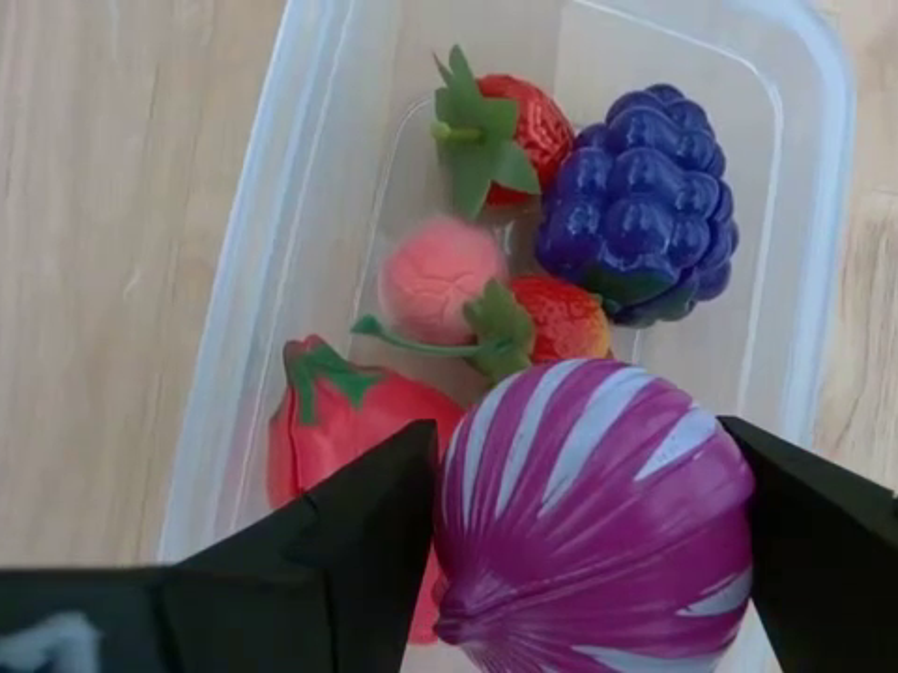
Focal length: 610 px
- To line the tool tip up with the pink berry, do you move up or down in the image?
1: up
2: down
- 1
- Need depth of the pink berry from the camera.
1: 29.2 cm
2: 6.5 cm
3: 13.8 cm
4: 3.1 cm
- 3
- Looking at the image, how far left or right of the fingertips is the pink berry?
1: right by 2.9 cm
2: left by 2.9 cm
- 2
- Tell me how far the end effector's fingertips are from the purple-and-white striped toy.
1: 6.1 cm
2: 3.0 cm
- 2
